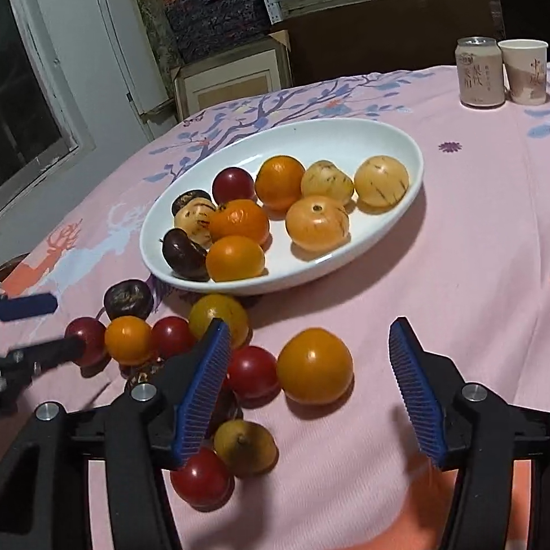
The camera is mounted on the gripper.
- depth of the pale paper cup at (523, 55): 33.5 cm
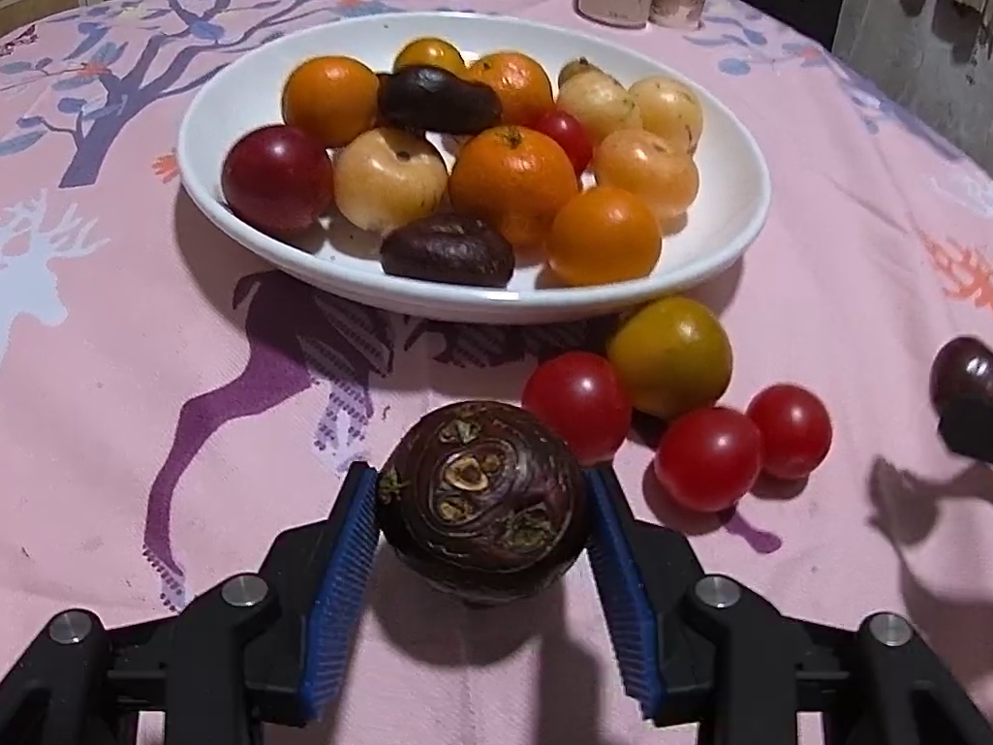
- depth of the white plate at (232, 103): 24.7 cm
